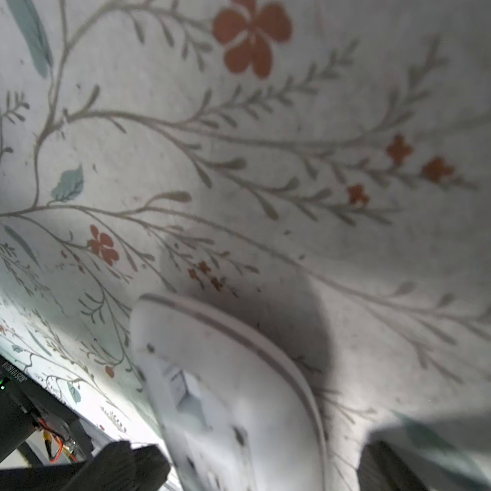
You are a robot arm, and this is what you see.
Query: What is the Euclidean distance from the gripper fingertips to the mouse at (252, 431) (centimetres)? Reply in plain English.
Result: Measured from the fingertips, the mouse at (252, 431) is 1.6 cm away.
